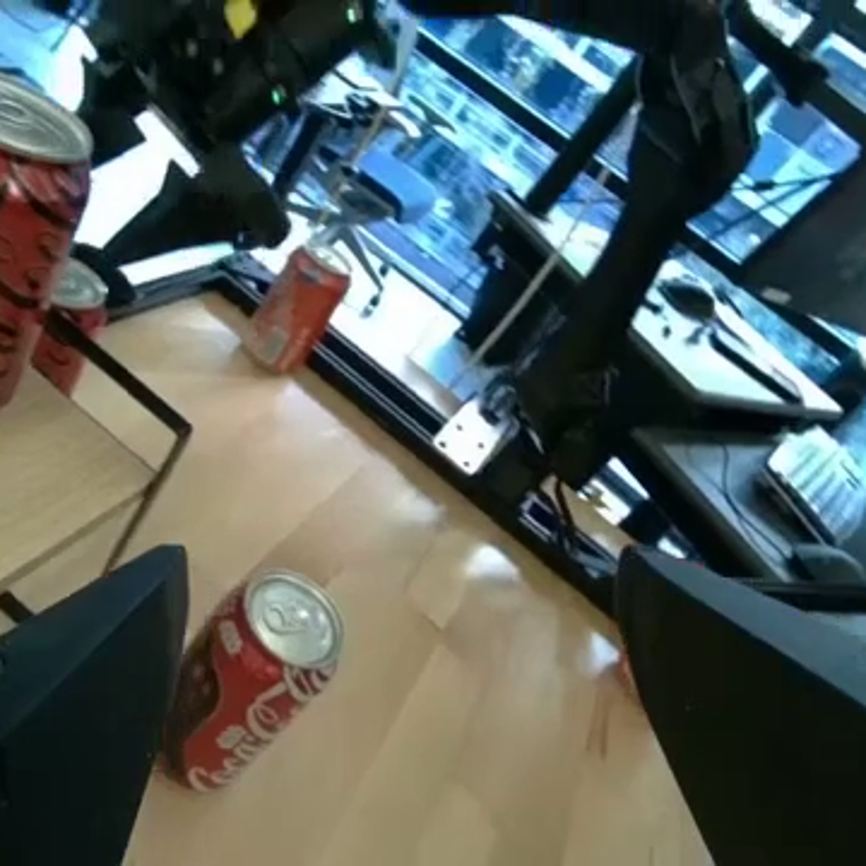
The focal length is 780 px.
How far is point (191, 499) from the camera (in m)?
0.576
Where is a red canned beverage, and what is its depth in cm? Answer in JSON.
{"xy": [263, 650], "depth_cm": 35.0}
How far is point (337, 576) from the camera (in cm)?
59.7
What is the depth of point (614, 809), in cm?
57.2
